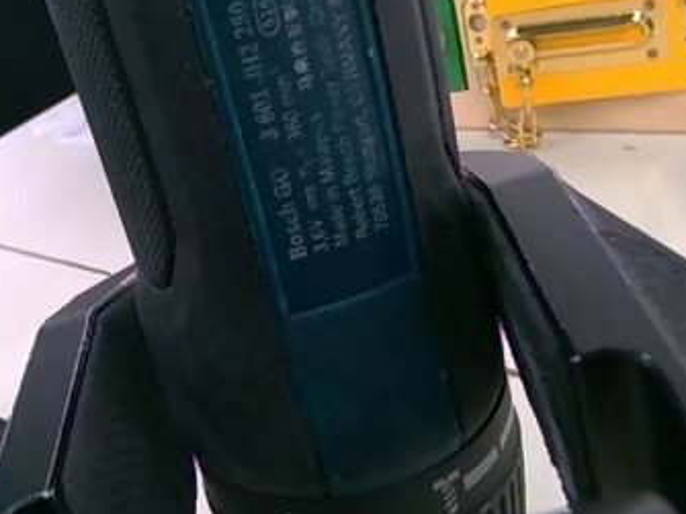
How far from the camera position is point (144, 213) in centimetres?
7.0

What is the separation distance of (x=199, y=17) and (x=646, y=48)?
37.0 cm

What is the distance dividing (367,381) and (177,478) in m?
0.023

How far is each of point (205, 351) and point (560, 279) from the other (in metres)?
0.032

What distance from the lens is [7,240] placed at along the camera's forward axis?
0.455 metres

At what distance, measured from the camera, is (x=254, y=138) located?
6.6cm

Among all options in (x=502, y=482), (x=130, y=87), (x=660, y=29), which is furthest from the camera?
(x=660, y=29)

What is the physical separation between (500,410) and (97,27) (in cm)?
5.7

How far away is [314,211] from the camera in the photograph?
6.9cm

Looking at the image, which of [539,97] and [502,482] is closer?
[502,482]

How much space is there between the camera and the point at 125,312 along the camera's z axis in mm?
84

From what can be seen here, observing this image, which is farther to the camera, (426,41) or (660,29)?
(660,29)

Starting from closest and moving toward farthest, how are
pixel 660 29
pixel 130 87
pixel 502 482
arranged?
pixel 130 87, pixel 502 482, pixel 660 29

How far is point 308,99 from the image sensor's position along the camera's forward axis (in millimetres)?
66

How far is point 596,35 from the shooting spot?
393 millimetres

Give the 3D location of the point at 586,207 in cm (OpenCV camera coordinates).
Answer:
(2.2, -0.5, 7.6)

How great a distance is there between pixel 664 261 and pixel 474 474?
31 mm

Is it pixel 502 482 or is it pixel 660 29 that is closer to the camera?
pixel 502 482

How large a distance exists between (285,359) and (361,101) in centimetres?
2.4

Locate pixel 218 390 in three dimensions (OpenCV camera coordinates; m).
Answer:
(-0.012, 0.013, 0.076)

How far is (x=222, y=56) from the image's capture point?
0.207 ft

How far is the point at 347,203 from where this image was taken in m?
0.070

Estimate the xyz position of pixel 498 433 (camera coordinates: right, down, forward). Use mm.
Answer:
(16, 19, 89)
